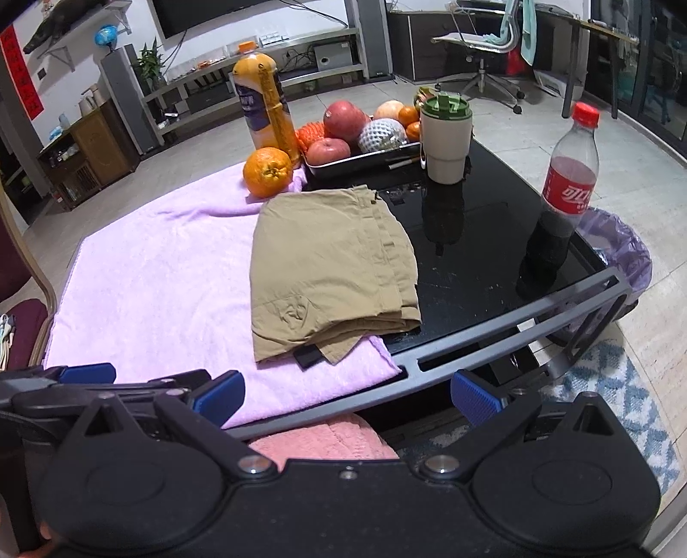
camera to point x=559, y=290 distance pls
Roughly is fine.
0.36 m

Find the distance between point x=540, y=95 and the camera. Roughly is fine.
1.70 m

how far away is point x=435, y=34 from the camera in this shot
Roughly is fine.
1.60 m

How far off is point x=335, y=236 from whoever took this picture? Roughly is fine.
0.41 m

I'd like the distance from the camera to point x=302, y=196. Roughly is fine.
0.48 m

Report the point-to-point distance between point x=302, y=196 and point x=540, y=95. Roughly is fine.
2.38 m

